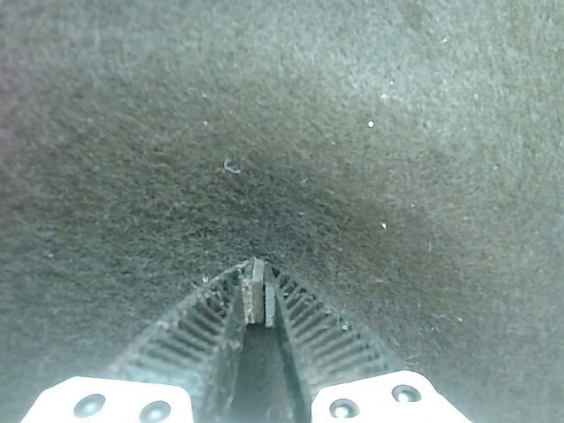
Does the gap between the lens and point (202, 386) exceed 10 cm? Write 1 for yes and 0 for no. 0
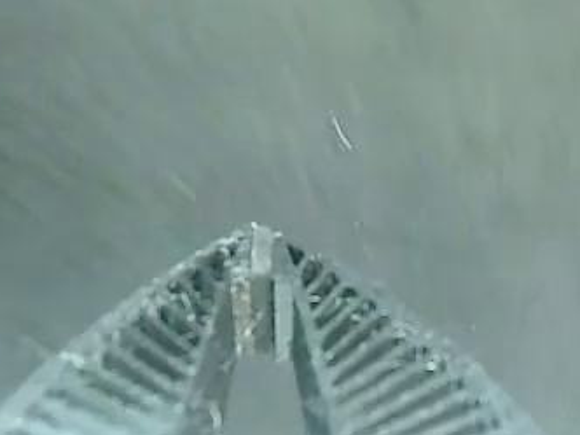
Does the gap between the lens and point (364, 376) exceed 5 cm? Write 1 for yes and 0 for no. 1
